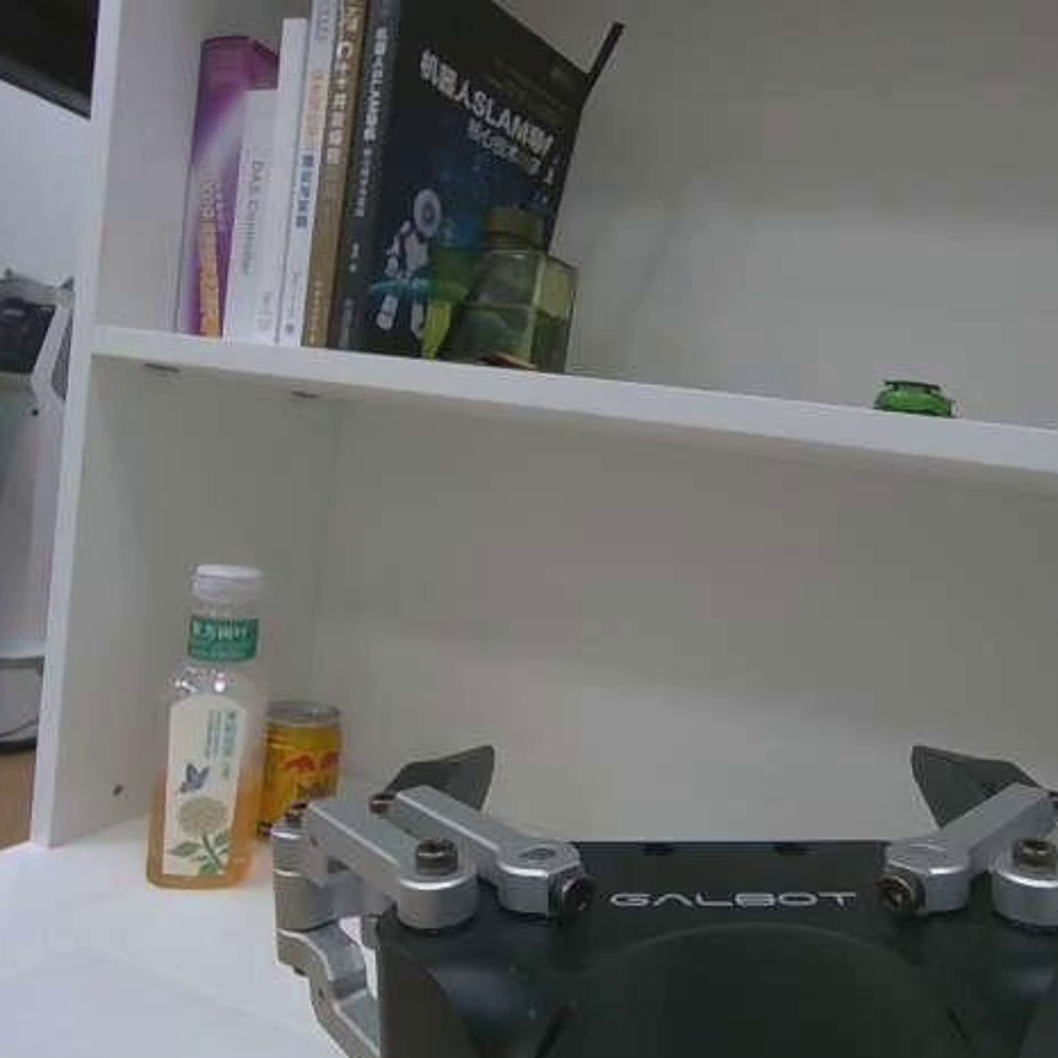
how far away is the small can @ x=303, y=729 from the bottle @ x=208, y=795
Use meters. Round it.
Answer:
They're about 0.09 meters apart.
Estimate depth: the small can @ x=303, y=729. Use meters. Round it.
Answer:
Around 0.63 meters.
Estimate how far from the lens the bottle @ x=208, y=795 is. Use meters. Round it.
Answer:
Roughly 0.55 meters.
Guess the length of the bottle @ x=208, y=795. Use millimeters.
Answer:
It's 202 millimeters long.
